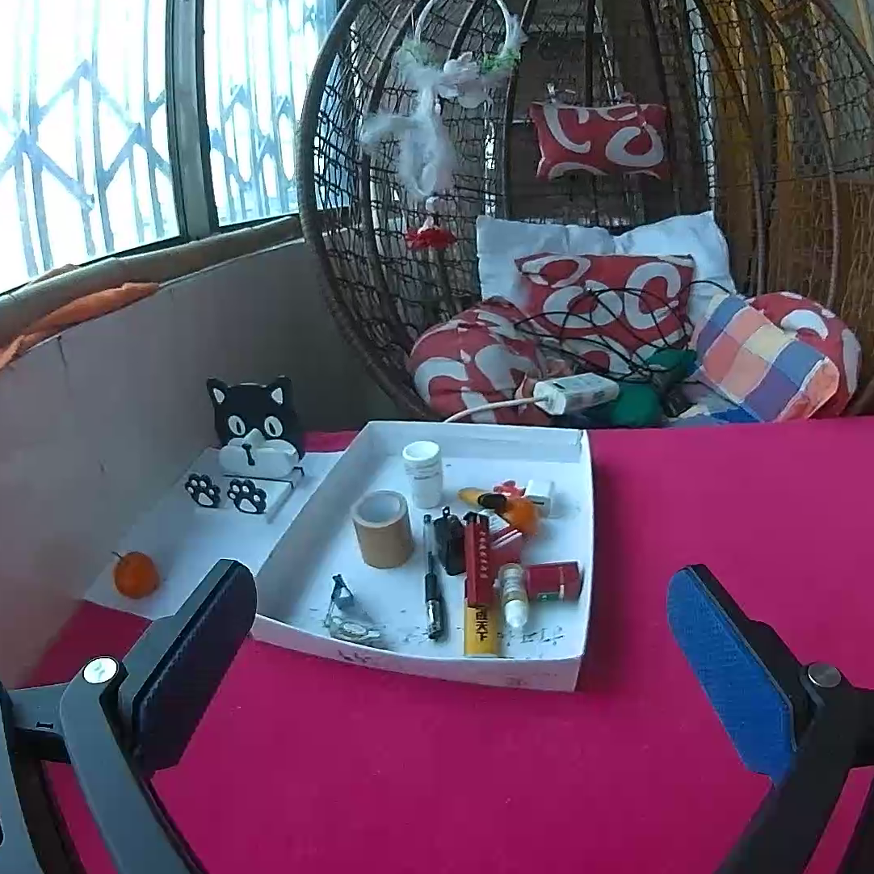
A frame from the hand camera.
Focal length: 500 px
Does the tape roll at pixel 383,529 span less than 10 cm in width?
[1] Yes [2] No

[1]

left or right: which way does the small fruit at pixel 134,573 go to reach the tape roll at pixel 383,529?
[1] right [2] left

[1]

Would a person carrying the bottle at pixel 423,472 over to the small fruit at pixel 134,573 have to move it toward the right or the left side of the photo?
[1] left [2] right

[1]

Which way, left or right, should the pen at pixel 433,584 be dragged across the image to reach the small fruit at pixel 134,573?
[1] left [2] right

[1]

